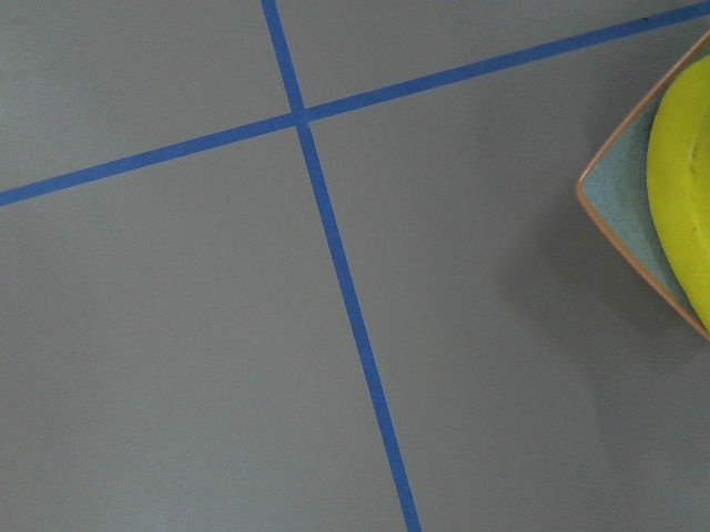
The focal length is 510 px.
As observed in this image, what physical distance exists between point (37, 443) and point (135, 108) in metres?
0.258

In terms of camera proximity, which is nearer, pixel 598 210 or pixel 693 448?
pixel 598 210

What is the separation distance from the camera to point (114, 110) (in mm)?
376

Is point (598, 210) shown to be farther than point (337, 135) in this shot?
No

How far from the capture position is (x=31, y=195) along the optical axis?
377 mm

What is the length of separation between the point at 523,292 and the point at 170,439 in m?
0.283

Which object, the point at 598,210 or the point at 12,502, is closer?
the point at 598,210

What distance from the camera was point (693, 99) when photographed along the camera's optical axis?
297 millimetres

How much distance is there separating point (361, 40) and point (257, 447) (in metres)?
0.310

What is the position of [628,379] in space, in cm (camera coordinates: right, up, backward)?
(20.5, -8.4, -38.5)

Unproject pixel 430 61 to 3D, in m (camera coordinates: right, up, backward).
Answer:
(0.056, 0.152, -0.379)

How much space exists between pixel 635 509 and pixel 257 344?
1.016 feet

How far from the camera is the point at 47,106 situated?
0.376 m

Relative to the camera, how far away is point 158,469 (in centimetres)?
38.1

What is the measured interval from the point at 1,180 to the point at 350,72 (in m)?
0.268

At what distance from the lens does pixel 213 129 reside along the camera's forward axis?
37.8cm

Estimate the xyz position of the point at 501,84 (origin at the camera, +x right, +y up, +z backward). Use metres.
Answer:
(0.109, 0.136, -0.380)

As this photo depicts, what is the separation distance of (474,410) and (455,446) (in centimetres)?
3.0

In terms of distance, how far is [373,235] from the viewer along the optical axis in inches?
14.99

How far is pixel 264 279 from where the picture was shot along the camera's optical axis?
38.0 centimetres

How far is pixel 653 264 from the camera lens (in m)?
0.334
